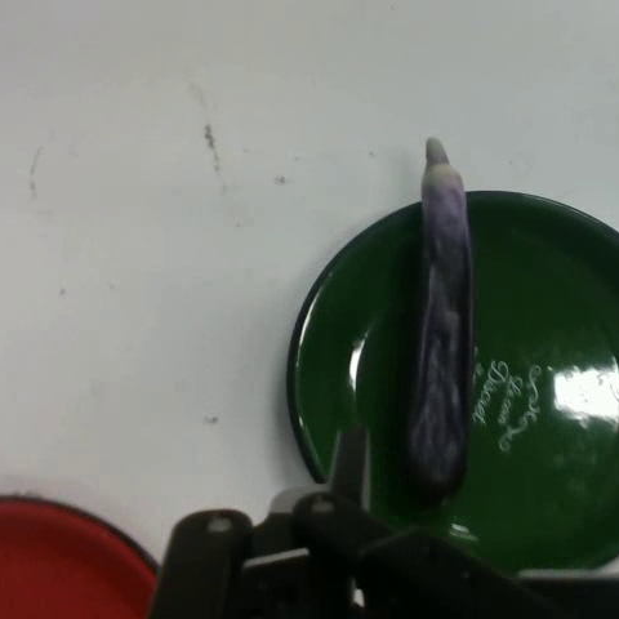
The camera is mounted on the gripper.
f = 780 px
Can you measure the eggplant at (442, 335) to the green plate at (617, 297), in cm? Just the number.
11

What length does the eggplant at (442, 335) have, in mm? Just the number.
178

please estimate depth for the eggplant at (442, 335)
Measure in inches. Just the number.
16

